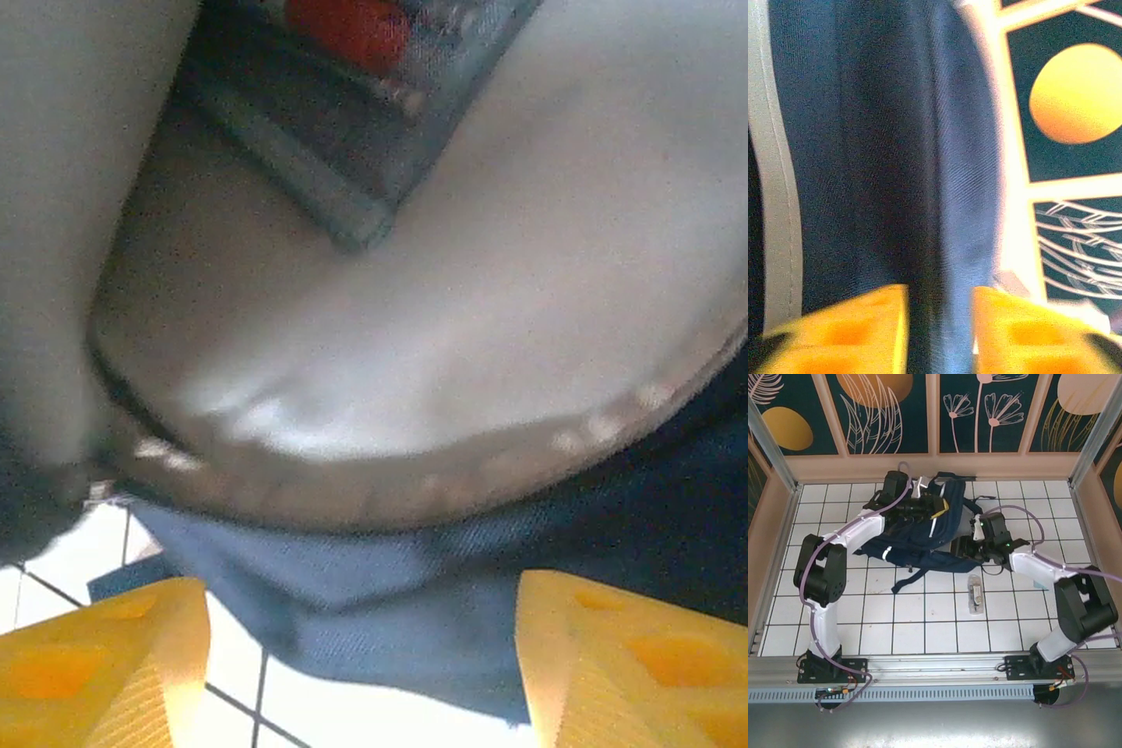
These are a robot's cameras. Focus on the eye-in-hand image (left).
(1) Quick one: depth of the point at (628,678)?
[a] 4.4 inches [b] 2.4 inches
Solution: b
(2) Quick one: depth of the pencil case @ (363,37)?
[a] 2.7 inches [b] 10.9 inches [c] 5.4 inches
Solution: c
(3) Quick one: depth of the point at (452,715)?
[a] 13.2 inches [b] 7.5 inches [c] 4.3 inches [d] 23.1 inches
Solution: b
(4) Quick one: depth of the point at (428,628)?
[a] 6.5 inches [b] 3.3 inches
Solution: a
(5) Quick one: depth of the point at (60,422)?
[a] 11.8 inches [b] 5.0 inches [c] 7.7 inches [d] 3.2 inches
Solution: b
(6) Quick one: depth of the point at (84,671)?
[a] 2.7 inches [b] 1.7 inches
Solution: a
